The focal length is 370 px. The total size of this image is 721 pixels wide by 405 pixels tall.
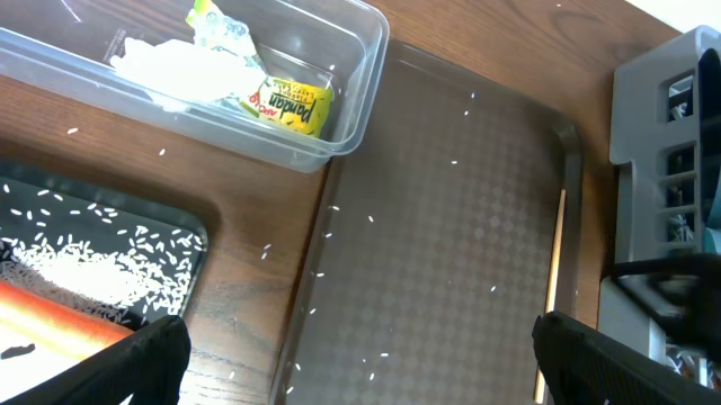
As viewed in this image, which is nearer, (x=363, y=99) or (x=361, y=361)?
(x=363, y=99)

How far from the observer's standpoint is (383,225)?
361 millimetres

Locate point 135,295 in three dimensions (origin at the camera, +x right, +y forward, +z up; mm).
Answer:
(-179, 284, -72)

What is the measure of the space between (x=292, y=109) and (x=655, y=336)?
1.399 feet

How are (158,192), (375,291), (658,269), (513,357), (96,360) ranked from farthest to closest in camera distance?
(513,357)
(375,291)
(158,192)
(658,269)
(96,360)

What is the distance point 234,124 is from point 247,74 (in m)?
0.079

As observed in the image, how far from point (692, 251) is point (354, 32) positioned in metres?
0.394

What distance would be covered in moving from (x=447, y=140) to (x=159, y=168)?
28.6 centimetres

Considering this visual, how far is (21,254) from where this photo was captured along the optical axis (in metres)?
0.268

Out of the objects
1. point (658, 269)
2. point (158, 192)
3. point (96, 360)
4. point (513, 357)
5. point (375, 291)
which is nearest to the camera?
point (96, 360)

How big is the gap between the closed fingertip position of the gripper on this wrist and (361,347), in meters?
0.255

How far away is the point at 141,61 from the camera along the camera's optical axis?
0.998ft

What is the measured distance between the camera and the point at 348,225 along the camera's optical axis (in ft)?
1.147

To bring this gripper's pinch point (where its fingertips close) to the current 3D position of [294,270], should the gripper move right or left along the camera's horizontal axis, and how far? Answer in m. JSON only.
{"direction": "left", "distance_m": 0.061}

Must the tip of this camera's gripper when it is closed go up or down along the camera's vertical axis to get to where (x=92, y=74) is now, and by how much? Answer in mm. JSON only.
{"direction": "up", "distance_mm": 115}

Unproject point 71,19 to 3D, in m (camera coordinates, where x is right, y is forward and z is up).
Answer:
(-0.252, 0.312, 0.159)

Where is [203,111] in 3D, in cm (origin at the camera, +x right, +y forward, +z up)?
(-11.3, 25.7, 6.5)

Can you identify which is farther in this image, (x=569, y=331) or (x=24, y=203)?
(x=24, y=203)

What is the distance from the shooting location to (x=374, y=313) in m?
0.341

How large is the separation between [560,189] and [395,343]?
0.900ft

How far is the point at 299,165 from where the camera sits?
1.069 feet

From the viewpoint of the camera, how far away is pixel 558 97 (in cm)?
47.6

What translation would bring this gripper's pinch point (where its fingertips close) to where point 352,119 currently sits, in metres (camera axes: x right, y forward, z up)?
(-0.008, 0.190, 0.099)

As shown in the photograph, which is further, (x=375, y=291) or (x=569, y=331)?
(x=375, y=291)

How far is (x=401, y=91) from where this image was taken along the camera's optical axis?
0.398 metres

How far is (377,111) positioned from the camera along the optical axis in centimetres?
38.4

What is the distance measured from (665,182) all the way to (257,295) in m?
0.453
